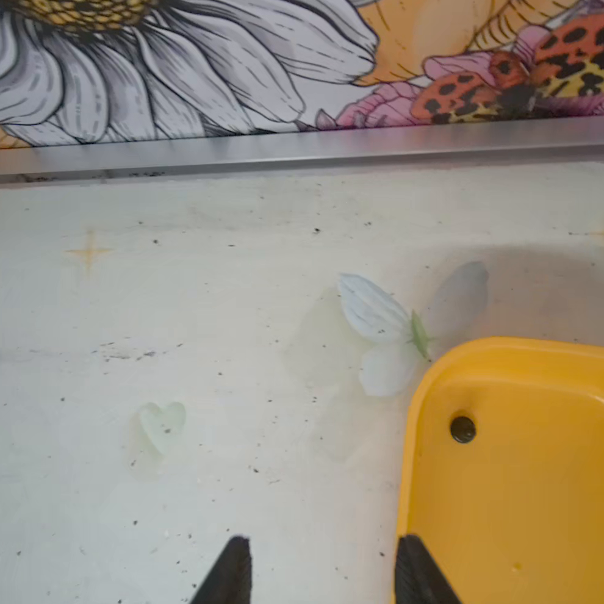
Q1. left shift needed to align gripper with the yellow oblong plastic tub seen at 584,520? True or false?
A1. False.

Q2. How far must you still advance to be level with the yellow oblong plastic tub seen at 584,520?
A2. Approximately 11.1 cm.

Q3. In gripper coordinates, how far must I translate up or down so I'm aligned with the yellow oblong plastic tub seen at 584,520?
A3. Down 12.7 cm.

